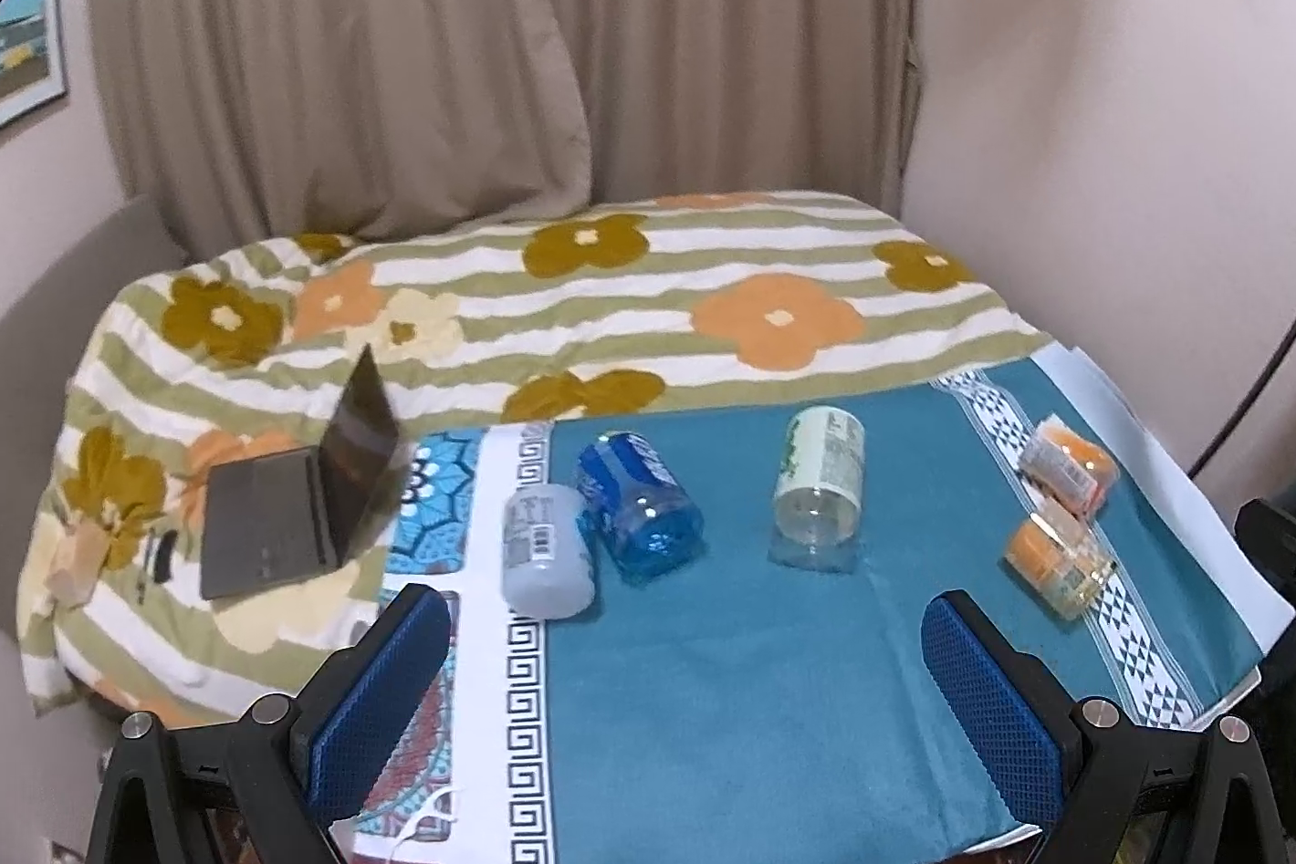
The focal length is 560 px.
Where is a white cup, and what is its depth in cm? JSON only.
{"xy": [547, 552], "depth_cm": 33.2}
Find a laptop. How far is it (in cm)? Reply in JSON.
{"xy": [304, 497], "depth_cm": 68.4}
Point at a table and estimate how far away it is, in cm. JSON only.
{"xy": [739, 737], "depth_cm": 30.2}
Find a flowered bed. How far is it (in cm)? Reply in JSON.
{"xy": [600, 299], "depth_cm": 99.4}
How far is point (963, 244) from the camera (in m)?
1.253
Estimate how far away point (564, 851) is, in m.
0.247
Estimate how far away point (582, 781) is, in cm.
28.0
